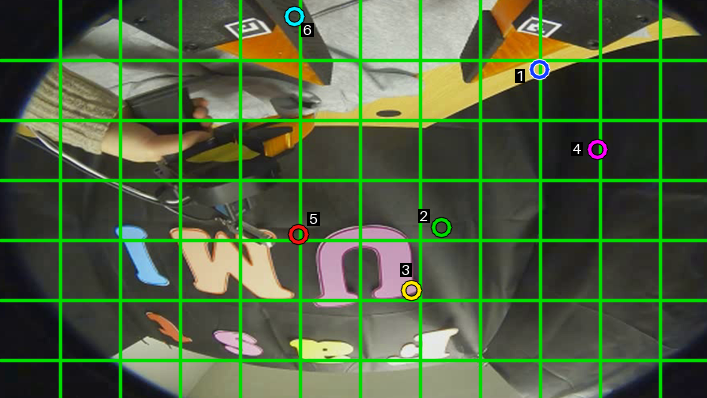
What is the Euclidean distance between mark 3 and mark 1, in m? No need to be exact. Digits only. 0.82
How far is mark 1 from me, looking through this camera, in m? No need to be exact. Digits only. 0.20
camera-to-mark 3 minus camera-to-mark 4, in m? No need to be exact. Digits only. 0.40
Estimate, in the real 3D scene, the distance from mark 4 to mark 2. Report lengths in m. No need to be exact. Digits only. 0.55
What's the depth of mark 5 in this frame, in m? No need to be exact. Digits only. 0.80
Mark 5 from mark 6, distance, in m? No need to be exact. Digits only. 0.77
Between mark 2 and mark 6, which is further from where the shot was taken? mark 2
